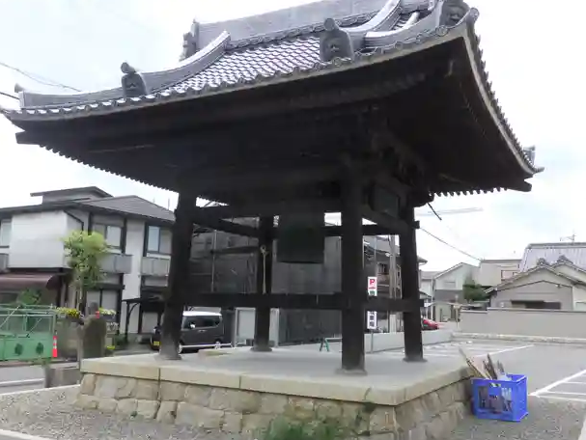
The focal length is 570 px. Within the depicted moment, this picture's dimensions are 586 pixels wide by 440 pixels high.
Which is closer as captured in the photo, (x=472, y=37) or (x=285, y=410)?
(x=472, y=37)

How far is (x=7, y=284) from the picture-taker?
28353 millimetres

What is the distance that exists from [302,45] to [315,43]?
21cm

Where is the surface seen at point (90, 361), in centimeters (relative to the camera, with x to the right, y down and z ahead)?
(-272, 190, 766)

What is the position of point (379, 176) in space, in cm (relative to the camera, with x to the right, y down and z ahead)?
(111, -56, 738)

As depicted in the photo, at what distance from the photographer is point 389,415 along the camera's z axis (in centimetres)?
570

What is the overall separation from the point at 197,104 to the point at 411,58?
2.50 metres

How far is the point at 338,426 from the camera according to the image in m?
5.89

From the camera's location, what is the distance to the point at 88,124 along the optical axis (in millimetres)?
7193

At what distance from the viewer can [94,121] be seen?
7.12 m

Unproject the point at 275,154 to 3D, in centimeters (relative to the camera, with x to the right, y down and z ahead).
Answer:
(-23, -86, 755)

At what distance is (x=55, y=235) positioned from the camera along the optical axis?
27.9 meters

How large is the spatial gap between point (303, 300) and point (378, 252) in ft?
88.2

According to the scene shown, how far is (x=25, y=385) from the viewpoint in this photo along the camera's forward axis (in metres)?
12.9

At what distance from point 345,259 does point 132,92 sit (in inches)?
134

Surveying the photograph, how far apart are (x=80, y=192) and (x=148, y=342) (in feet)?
49.5

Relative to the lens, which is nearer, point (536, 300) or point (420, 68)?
point (420, 68)

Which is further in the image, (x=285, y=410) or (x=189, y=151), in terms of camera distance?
(x=189, y=151)

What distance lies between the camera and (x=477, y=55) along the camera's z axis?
216 inches

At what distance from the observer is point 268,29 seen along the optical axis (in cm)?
939

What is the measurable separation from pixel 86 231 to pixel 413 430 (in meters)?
24.7

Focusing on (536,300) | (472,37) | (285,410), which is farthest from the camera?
(536,300)

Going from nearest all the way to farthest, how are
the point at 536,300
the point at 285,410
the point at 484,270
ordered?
the point at 285,410 → the point at 536,300 → the point at 484,270
